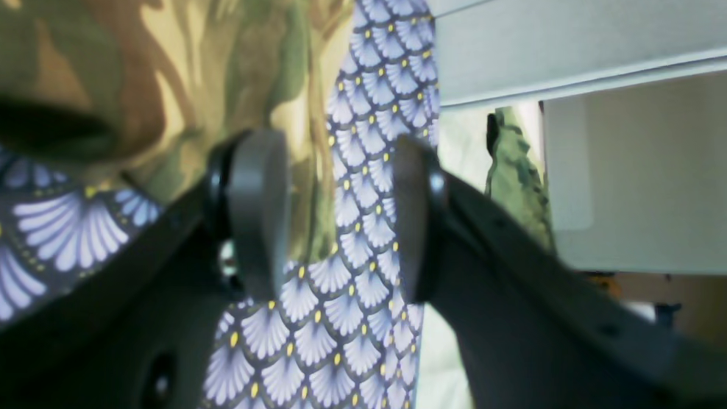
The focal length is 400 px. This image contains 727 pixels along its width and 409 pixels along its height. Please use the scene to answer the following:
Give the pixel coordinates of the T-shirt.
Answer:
(87,37)

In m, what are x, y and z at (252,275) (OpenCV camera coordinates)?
(-0.025, 0.016, 0.091)

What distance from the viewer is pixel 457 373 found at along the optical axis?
39.9 centimetres

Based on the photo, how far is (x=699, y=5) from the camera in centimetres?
29.8

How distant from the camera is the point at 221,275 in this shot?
3.48 inches

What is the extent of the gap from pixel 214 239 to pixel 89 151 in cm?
5.7

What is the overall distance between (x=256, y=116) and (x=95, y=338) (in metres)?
0.126

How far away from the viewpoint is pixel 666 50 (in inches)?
11.91

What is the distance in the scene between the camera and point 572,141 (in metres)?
1.182

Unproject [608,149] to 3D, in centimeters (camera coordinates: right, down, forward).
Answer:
(66.4, -15.0, 112.9)

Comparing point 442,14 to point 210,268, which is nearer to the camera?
point 210,268

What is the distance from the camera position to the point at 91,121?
0.333ft

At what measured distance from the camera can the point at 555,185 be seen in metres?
1.182

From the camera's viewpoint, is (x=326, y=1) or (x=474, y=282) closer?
(x=474, y=282)

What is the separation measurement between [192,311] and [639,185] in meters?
1.244

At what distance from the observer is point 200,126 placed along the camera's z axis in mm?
149

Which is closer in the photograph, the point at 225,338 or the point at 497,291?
the point at 497,291

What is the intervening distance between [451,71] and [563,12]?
4.00 inches
